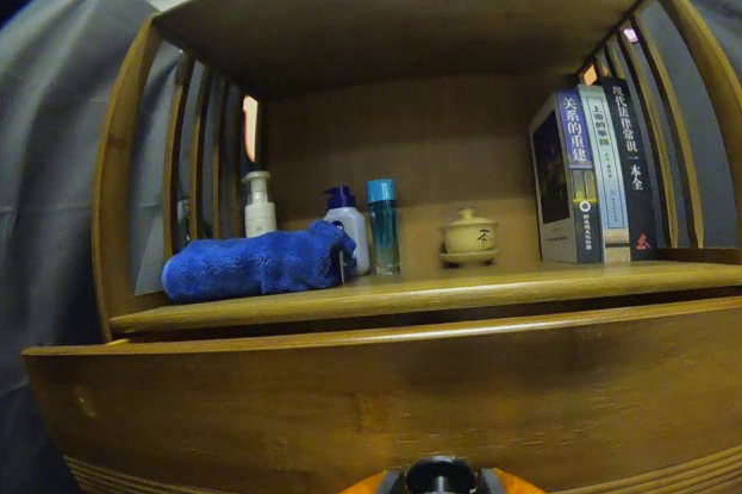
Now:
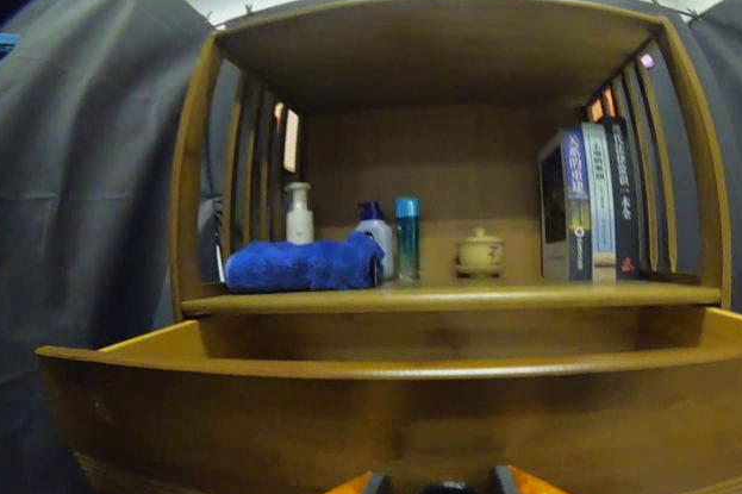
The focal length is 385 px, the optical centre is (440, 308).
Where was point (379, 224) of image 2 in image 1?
[350, 212]
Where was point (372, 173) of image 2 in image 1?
[342, 158]
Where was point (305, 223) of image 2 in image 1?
[266, 216]
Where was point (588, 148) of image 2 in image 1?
[588, 111]
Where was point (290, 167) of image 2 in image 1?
[251, 157]
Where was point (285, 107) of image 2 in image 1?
[240, 91]
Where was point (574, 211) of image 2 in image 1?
[577, 182]
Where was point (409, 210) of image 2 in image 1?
[382, 193]
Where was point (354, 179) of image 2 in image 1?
[322, 165]
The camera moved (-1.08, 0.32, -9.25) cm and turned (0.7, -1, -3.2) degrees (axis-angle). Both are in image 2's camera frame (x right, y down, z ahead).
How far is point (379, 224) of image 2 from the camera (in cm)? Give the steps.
Match in image 1: (350, 212)
Lens distortion: too large to triangulate
Estimated depth ≈ 62.7 cm
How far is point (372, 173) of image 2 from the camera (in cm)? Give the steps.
Match in image 1: (342, 158)
Lens distortion: too large to triangulate
Estimated depth ≈ 69.4 cm
